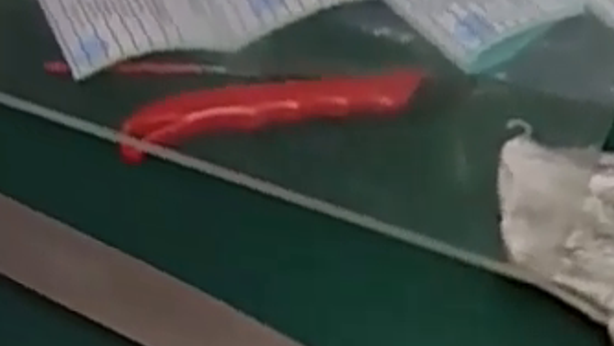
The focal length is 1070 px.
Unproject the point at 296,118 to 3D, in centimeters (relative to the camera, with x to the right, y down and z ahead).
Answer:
(-0.4, -2.1, 41.6)

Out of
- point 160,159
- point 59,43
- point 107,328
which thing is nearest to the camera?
point 107,328

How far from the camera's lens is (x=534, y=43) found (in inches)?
17.66

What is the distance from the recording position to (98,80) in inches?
16.73

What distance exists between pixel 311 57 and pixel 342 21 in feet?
0.072

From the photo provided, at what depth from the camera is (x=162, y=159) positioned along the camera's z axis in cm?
39.4

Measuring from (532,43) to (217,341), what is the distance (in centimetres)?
19.5

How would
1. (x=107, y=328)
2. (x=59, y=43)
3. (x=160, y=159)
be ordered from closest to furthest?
(x=107, y=328) < (x=160, y=159) < (x=59, y=43)

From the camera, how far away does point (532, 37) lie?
45.2 centimetres

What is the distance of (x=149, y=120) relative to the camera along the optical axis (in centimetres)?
40.4

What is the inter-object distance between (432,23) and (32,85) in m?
0.167

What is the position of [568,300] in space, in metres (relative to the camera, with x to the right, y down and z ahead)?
(0.085, 0.042, 0.351)

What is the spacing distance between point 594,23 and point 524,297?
0.505ft

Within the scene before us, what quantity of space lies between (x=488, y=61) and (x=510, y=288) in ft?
0.406

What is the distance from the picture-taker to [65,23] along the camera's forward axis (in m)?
0.455

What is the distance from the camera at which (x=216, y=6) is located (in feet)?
1.528

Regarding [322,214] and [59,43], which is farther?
[59,43]

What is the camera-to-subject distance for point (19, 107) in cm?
40.7

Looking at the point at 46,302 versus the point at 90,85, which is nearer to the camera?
the point at 46,302

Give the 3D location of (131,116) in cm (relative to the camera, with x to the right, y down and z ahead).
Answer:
(-6.7, -2.1, 40.4)

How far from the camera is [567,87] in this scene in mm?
431

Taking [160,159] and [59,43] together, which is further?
[59,43]

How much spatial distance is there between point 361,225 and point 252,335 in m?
0.055
